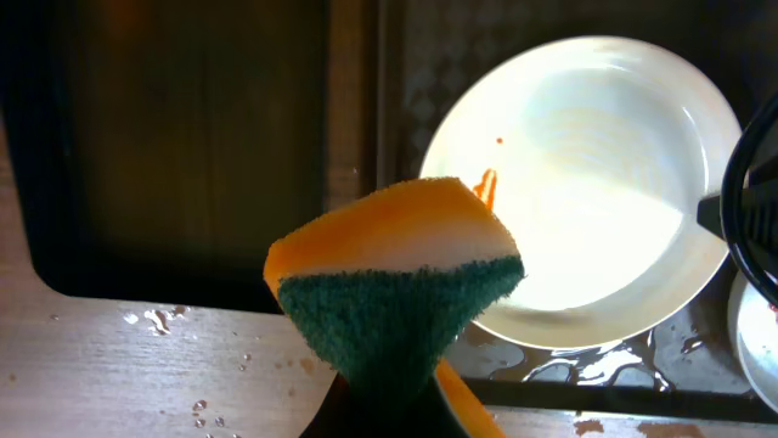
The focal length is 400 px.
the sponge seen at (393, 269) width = 4 centimetres.
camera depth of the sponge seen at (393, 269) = 7 centimetres.
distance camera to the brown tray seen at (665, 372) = 28 centimetres.
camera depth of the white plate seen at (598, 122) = 24 centimetres.
